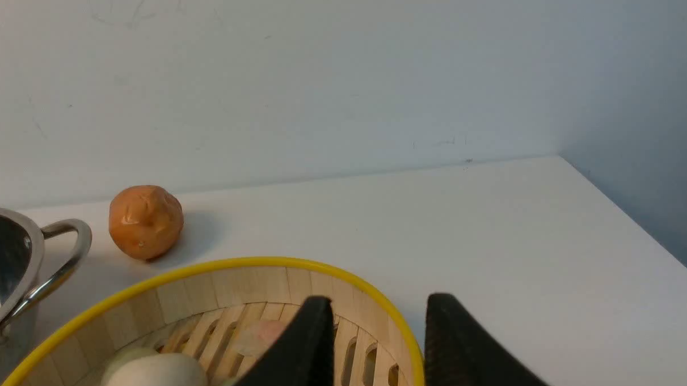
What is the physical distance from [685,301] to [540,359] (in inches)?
4.80

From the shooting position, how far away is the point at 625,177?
1.905ft

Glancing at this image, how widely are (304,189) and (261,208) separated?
0.166 ft

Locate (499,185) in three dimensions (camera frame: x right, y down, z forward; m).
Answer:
(0.148, -0.008, 0.487)

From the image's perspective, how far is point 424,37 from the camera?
0.480 m

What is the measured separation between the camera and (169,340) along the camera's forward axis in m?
0.334

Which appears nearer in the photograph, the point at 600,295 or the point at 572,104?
the point at 600,295

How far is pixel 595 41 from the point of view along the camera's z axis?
0.493 m

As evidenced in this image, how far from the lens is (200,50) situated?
1.563 ft

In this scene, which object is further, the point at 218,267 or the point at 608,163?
the point at 608,163

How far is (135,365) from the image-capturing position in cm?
27.9

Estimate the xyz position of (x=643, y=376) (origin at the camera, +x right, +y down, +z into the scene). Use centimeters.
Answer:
(17.6, 10.8, 30.0)

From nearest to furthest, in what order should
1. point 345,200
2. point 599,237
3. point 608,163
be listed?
1. point 599,237
2. point 345,200
3. point 608,163

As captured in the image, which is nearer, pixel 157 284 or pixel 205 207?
pixel 157 284

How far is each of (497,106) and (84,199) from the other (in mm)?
441

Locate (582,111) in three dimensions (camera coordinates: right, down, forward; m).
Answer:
(0.247, -0.085, 0.533)

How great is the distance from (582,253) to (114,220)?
361 mm

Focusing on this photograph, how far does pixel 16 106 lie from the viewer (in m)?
0.494

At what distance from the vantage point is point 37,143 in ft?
1.690

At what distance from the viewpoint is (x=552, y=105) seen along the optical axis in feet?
1.728

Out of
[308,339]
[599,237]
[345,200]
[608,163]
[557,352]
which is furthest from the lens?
[608,163]

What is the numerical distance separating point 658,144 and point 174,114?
513 millimetres

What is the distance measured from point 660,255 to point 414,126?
247 mm
